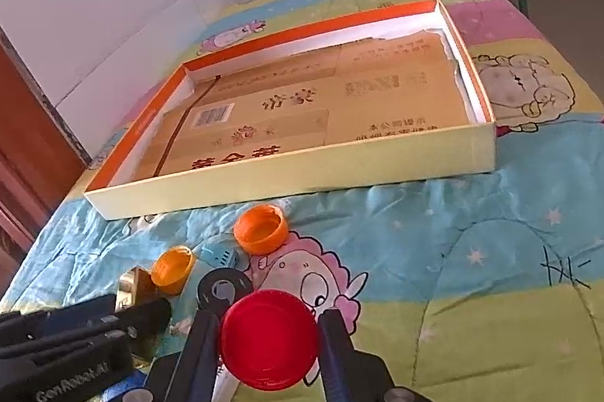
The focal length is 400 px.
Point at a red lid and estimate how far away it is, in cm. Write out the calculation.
Location: (268, 332)
Endpoints: (268, 289), (268, 390)
Size in pixels = 390 - 289 = 101 px
Actual size ~ 3.1 cm
Depth = focal length * actual size / size in pixels = 400 * 3.1 / 101 = 12.3 cm
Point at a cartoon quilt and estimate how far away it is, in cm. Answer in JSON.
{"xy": [541, 291], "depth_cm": 14.5}
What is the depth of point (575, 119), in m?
0.200
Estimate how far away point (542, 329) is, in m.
0.134
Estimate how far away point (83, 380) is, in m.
0.123
